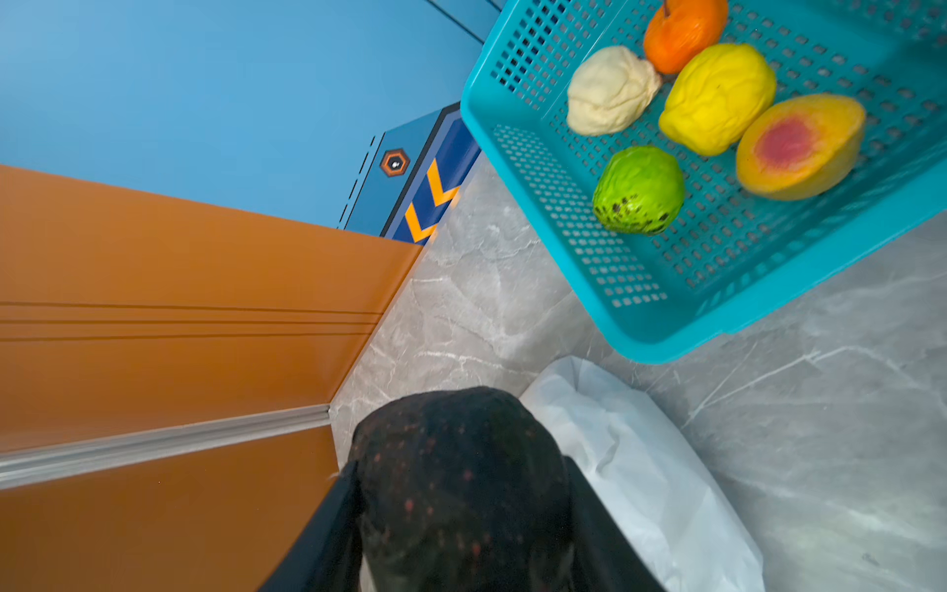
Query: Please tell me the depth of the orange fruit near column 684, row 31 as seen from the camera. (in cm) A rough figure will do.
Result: 28
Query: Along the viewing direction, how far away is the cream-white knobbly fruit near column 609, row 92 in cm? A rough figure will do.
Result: 31
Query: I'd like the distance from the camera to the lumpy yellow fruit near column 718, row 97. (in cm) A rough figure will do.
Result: 24
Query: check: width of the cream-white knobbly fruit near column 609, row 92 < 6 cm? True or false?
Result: false
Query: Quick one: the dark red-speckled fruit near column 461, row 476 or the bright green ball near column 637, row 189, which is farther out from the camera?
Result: bright green ball
